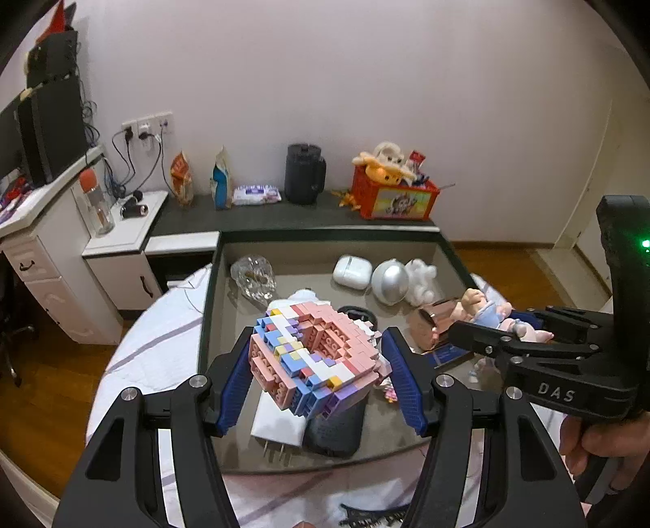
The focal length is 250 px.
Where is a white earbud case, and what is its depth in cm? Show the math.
Position in the image: (352, 271)
Edge pixels: (348, 288), (357, 256)
Size in the image = √((357 - 348)² + (288 - 256)²) = 33 px
Real size ≈ 3.9 cm
Depth = focal length × real size / size in the image = 250 × 3.9 / 33 = 29.5 cm
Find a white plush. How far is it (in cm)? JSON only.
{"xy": [422, 280], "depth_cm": 25.3}
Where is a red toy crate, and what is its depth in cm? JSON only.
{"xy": [391, 199], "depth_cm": 92.5}
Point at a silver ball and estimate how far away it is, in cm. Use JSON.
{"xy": [389, 281], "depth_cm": 25.7}
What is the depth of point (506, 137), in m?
0.997
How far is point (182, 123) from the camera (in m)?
0.756
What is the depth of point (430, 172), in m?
1.128
